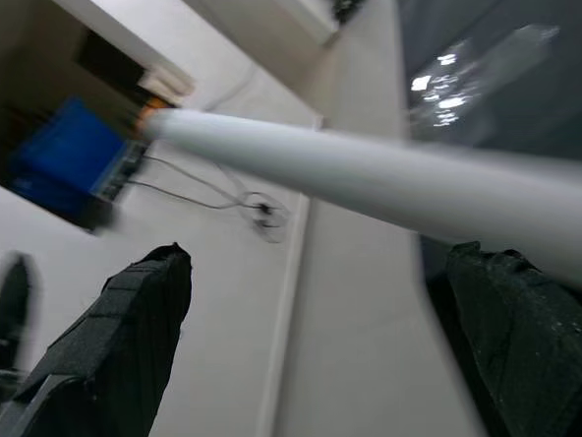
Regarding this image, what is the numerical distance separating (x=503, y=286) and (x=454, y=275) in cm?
2.1

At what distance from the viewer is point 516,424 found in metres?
0.078

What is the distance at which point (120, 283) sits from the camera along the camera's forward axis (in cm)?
8.2

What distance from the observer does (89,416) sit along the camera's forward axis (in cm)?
8.2

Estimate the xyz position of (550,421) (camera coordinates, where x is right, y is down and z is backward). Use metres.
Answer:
(0.044, 0.035, -0.069)

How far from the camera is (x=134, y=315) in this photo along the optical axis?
75mm

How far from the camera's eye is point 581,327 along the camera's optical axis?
0.067 meters

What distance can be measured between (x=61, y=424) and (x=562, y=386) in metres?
0.095

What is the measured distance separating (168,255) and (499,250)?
0.118 m

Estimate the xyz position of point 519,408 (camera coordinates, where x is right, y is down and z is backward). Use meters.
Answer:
(0.044, 0.037, -0.078)

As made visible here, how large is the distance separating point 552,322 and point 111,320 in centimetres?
7.9

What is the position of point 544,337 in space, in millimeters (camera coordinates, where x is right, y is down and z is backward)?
(45, 21, -71)

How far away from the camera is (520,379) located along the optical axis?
0.077 meters

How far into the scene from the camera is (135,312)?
0.247ft

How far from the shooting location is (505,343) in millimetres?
82

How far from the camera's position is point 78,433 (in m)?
0.084
